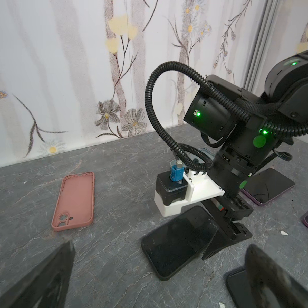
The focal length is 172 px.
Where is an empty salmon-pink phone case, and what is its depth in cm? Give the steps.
Position in the image: (74, 201)
Edges: (56, 201), (94, 202)
Span in pixels = √((94 − 56)² + (202 − 201)²) = 38 px
Actual span ≈ 8.3 cm
Depth = focal length × actual span ÷ span in pixels = 172 × 8.3 ÷ 38 = 37.6 cm
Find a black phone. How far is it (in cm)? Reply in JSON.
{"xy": [175, 242], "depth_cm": 30.9}
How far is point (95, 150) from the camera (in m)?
0.545
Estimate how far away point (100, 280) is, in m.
0.266
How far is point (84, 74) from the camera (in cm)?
51.2
